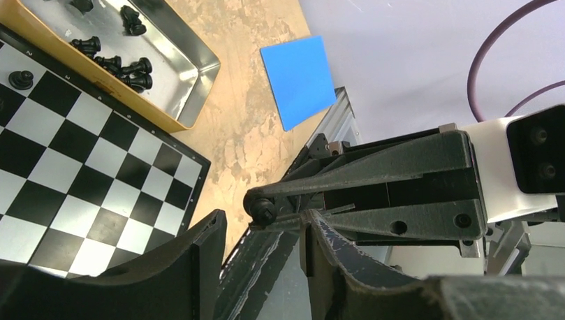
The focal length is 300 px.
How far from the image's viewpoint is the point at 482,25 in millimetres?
598

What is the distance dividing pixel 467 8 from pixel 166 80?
1.937 feet

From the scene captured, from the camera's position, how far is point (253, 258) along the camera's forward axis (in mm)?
481

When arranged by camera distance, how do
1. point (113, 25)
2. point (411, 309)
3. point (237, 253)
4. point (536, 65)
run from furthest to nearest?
1. point (536, 65)
2. point (237, 253)
3. point (113, 25)
4. point (411, 309)

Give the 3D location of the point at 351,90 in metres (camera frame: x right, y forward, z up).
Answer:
(0.187, 0.812, 0.187)

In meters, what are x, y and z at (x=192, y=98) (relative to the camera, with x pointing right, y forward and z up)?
(-0.120, 0.401, 0.081)

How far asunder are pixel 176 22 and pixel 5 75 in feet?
0.592

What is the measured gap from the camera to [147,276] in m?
0.065

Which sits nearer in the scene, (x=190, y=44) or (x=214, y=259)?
(x=214, y=259)

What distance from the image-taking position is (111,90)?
1.005ft

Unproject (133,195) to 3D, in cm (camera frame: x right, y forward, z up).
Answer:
(-16.2, 32.4, -3.8)

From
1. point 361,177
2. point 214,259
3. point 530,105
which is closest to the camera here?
point 214,259

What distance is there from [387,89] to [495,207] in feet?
2.142

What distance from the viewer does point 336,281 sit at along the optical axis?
0.216 feet

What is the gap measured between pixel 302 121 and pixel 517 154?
0.494 m

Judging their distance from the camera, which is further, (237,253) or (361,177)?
(237,253)

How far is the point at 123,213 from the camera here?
12.35 inches

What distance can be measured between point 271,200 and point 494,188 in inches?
4.91

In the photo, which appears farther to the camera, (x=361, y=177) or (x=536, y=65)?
(x=536, y=65)

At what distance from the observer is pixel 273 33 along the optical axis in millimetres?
588

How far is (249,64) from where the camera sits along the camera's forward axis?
52.3 cm

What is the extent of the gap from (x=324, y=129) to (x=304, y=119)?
0.086m

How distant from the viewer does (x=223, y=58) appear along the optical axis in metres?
0.474
